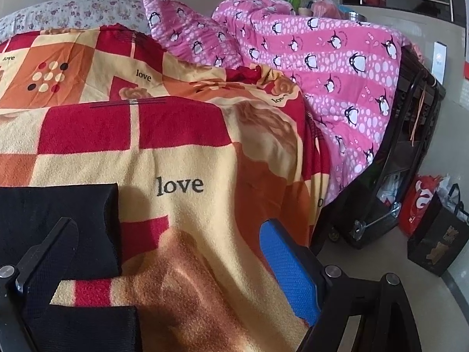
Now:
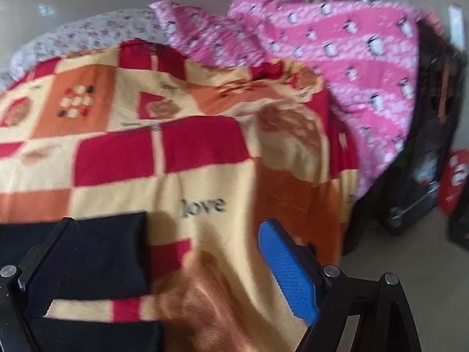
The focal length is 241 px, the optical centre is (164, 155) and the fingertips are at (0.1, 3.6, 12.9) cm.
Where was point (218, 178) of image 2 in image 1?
[197, 158]
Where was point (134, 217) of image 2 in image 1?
[104, 191]
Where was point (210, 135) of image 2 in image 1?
[190, 117]
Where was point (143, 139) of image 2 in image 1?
[119, 112]
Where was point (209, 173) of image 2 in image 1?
[188, 153]
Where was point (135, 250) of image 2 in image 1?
[105, 227]
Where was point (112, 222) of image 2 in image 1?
[78, 194]
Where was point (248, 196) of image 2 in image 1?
[228, 179]
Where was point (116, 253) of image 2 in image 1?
[82, 226]
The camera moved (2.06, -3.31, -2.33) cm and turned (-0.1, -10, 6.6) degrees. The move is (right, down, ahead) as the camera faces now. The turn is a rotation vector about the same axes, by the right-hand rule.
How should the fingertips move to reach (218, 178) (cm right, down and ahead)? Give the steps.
In image 1: (197, 158)
Lens distortion: small
Corrected for the turn = (197, 158) rotated by (0.1, 10, -6.6) degrees = (241, 151)
Shift in y = 151 - 178 = -27 px
Pixels from centre = 151 - 155 = -4 px
Depth = (focal length * move down - pixels from centre * move ahead) / shift = (241 * (-3.31) - (-4) * (-2.33)) / (-27) = (-797.71 - 9.32) / (-27) = -807.03 / (-27) = 29.9 cm
Right of the camera = (x - centre x) * depth / focal length = (218 - 164) * 29.9 / 241 = 6.7 cm
Down from the camera = (y - centre y) * depth / focal length = (178 - 155) * 29.9 / 241 = 2.9 cm
From the fingertips = (right, down, depth) - fingertips = (6.7, 2.9, 29.9) - (0.1, 3.6, 12.9) = (6.6, -0.7, 17.0) cm
If I closed now, would that point be between the fingertips? no
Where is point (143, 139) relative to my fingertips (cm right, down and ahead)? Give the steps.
In image 1: (119, 112)
Lens distortion: small
Corrected for the turn = (119, 112) rotated by (0.1, 10, -6.6) degrees = (157, 115)
Shift in y = 115 - 139 = -24 px
Pixels from centre = 115 - 155 = -40 px
Depth = (focal length * move down - pixels from centre * move ahead) / shift = (241 * (-3.31) - (-40) * (-2.33)) / (-24) = (-797.71 - 93.2) / (-24) = -890.91 / (-24) = 37.1 cm
Right of the camera: about -3.4 cm
Down from the camera: about -2.5 cm
From the fingertips = (right, down, depth) - fingertips = (-3.4, -2.5, 37.1) - (0.1, 3.6, 12.9) = (-3.5, -6.1, 24.2) cm
If I closed now, would that point be between the fingertips? no
